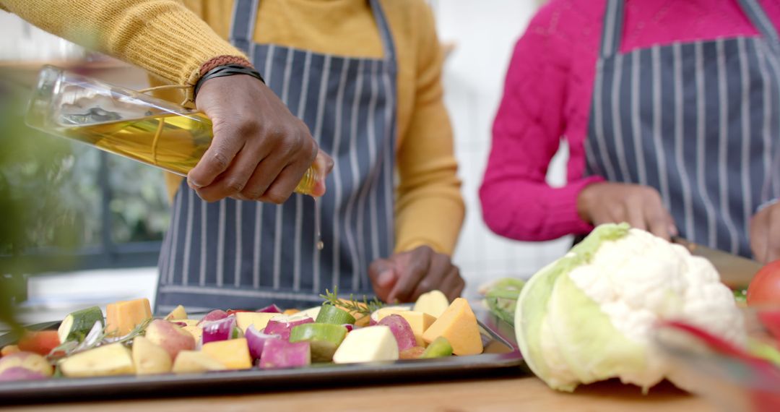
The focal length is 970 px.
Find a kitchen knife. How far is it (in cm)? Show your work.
Position in the image: (724, 263)
Edge pixels: (672, 237), (752, 277)
Apparent span = √((752 − 672)² + (277 − 237)²) = 89 px
Actual span ≈ 9.7 cm
Distance from the camera = focal length × actual span / apparent span = 970 × 9.7 / 89 = 105.7 cm
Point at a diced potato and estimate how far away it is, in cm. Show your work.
Position in the image: (99, 362)
Edge pixels: (60, 368), (132, 358)
Apparent span = √((132 − 60)² + (368 − 358)²) = 73 px
Actual span ≈ 5.7 cm
Distance from the camera = focal length × actual span / apparent span = 970 × 5.7 / 73 = 75.7 cm
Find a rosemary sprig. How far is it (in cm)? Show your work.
Position in the image: (94, 341)
Edge pixels: (46, 356), (150, 322)
Apparent span = √((150 − 46)² + (356 − 322)²) = 109 px
Actual span ≈ 9.5 cm
Distance from the camera = focal length × actual span / apparent span = 970 × 9.5 / 109 = 84.5 cm
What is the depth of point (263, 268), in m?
1.26
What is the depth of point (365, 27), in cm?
134.3
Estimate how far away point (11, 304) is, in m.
0.46
